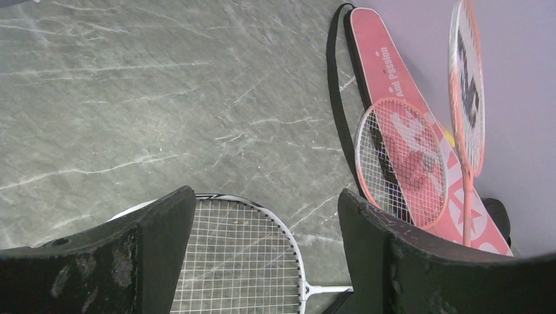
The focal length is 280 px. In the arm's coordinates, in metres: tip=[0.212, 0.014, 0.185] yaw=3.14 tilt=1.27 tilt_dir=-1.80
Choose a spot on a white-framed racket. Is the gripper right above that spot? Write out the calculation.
White-framed racket: at (242, 276)
Spot straight below the gripper: (169, 219)
Error right in the picture ~ 0.084 m
Error up in the picture ~ -0.058 m
Picture right, in the arm's axes = (cos(yaw), sin(yaw)) = (cos(3.14), sin(3.14)) = (-1.000, 0.002)
Picture up, in the arm's axes = (-sin(yaw), cos(yaw)) = (-0.002, -1.000)
Move = error right * picture right + error up * picture up = 0.084 * (-1.000, 0.002) + (-0.058) * (-0.002, -1.000) = (-0.084, 0.058) m
Target = tip + move = (0.212, 0.014) + (-0.084, 0.058) = (0.128, 0.072) m
Length of the move = sqrt((-0.084)**2 + 0.058**2) = 0.102 m
Lined up (within 0.02 m)? 0.102 >= 0.02, so no
